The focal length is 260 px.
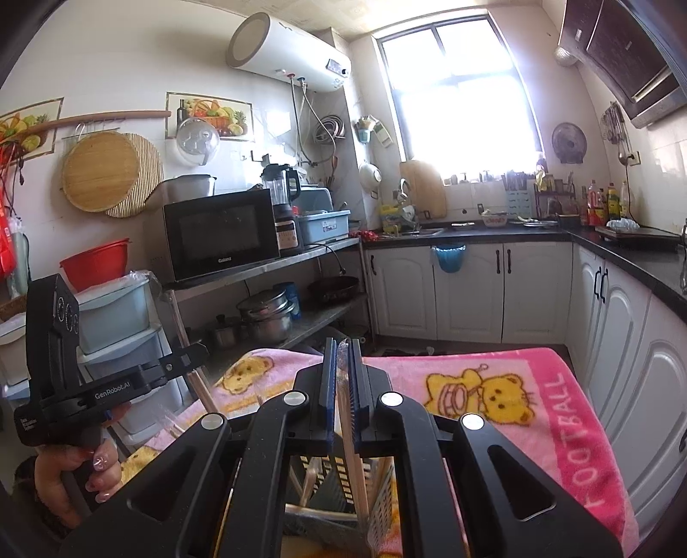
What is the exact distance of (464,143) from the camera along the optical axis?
1653mm

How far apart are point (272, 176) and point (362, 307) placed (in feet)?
3.260

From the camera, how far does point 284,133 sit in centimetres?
155.3

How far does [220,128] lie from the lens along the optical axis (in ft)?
3.830

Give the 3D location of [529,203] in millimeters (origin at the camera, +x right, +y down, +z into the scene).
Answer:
(1285, -541, 1404)

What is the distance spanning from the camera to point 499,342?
131.3 centimetres

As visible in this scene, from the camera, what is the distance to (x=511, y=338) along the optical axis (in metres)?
1.264

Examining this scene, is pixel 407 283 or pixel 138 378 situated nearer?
pixel 138 378

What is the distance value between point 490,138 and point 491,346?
148.3cm

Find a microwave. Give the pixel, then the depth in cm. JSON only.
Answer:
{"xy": [223, 235], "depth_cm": 81.2}

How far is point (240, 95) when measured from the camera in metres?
1.238

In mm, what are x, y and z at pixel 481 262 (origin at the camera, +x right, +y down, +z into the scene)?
(747, -104, 1258)

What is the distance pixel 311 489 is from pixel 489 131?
2.192m

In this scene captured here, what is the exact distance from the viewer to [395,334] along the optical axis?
5.562 feet

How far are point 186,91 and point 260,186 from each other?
801 millimetres

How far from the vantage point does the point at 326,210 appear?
5.467 feet

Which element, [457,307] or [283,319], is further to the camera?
[457,307]

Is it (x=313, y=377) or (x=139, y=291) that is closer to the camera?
(x=313, y=377)
